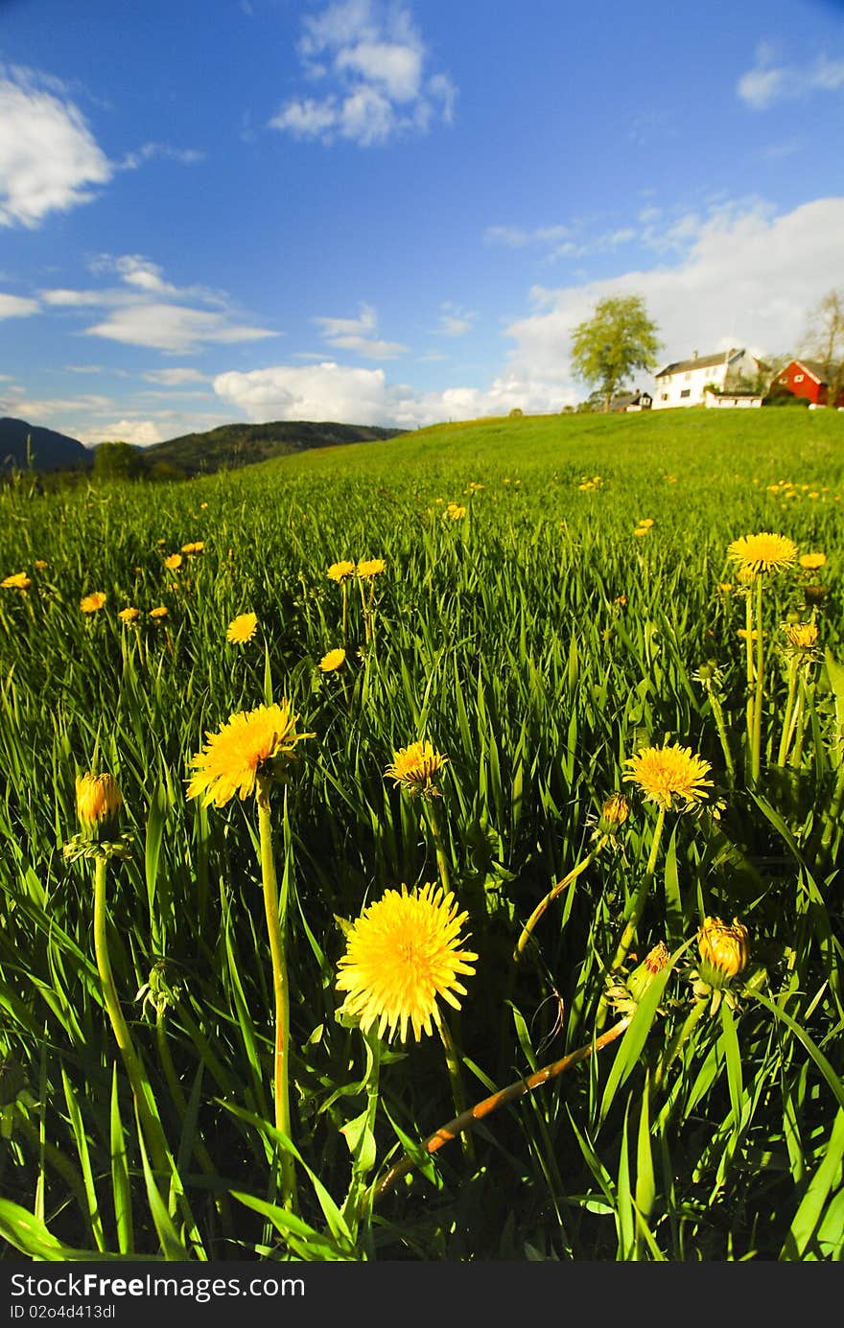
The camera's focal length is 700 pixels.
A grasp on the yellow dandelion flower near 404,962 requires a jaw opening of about 5.0 centimeters.
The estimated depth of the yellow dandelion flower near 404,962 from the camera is 21.1 centimeters.
